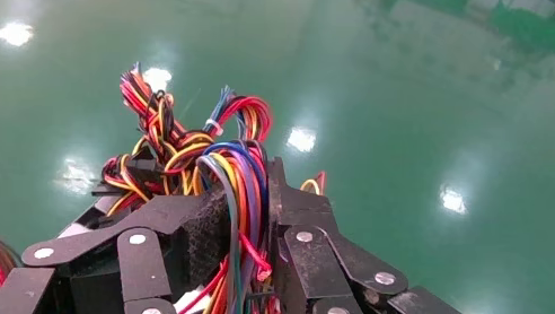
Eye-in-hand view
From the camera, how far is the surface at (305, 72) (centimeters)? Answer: The depth is 253.8 cm.
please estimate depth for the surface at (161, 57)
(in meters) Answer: Depth: 2.265 m.
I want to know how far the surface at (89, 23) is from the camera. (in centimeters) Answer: Roughly 229.2 cm from the viewpoint.
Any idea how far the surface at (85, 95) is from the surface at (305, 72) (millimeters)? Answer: ~1123 mm
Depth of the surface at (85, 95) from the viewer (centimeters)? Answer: Estimated at 188.9 cm.
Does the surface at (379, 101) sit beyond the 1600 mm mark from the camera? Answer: yep
